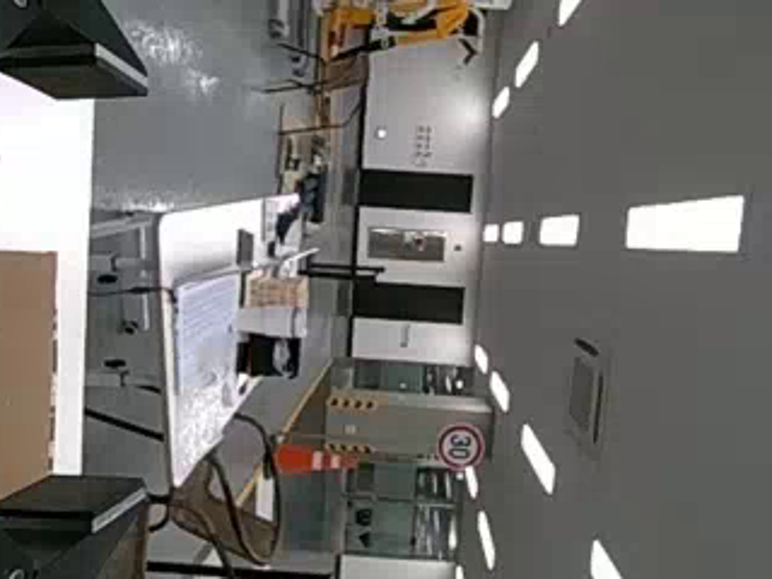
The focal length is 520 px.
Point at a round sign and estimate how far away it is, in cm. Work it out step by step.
Location: (464, 445)
Opposite edges: (461, 425), (461, 469)
Size in pixels = 469 - 425 = 44 px
Actual size: about 43.5 cm
Distance = focal length * actual size / size in pixels = 520 * 43.5 / 44 = 514.1 cm
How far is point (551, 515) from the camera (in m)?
4.913
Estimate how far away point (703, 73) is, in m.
2.845
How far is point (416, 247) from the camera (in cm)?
1036.3
